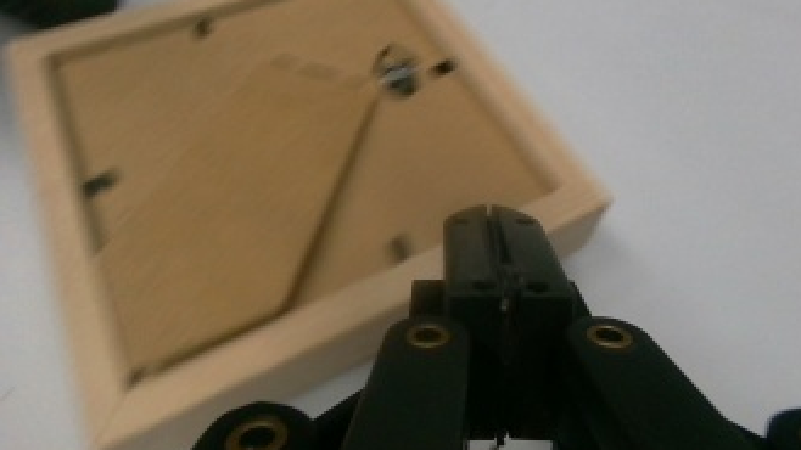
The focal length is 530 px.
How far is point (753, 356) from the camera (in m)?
0.14
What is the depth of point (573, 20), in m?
0.21
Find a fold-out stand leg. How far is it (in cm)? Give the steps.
Location: (249, 181)
Edges: (101, 266), (357, 153)
Apparent size = √((357 − 101)² + (266 − 153)²) = 280 px
True size ≈ 6.2 cm
Distance = focal length × true size ÷ apparent size = 530 × 6.2 ÷ 280 = 11.7 cm
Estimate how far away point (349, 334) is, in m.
0.11
